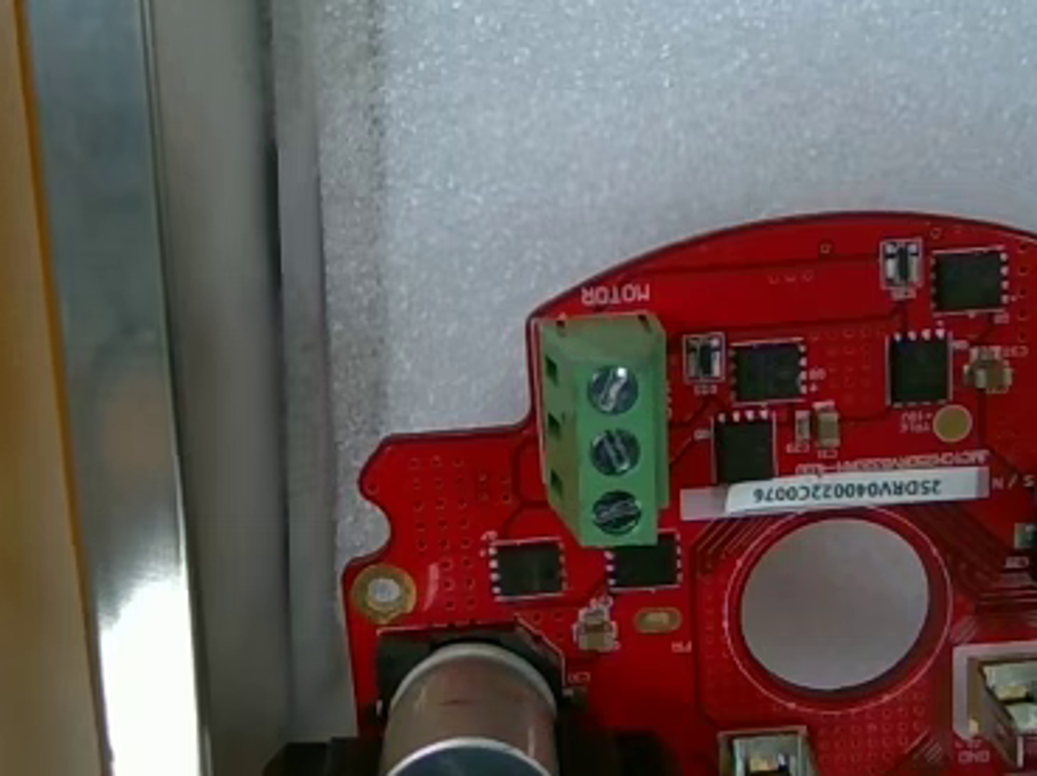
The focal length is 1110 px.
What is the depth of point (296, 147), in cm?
11.9
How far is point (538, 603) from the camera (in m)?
0.11
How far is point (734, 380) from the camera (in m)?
0.11
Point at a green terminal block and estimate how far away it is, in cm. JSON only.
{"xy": [602, 397], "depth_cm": 10.1}
